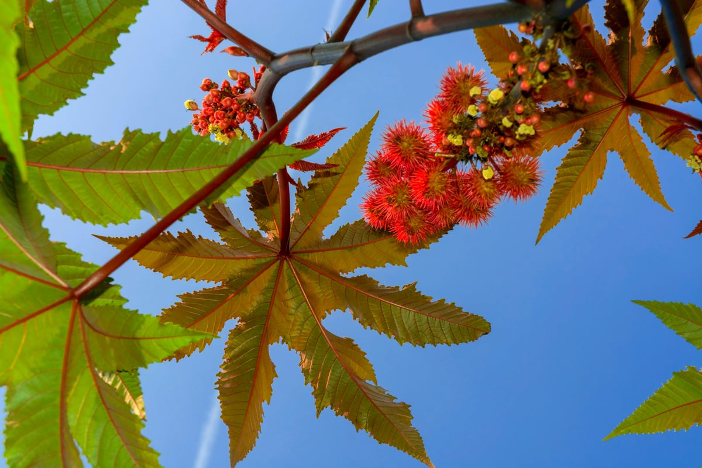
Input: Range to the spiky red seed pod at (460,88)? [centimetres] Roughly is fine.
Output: The depth is 32 centimetres.
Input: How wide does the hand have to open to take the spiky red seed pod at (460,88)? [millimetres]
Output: Somewhere near 24 millimetres.
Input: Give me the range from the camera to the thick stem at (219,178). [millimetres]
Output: The camera is 298 millimetres from the thick stem at (219,178).
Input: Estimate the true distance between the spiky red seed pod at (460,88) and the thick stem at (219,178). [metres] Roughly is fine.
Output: I get 0.13 metres.
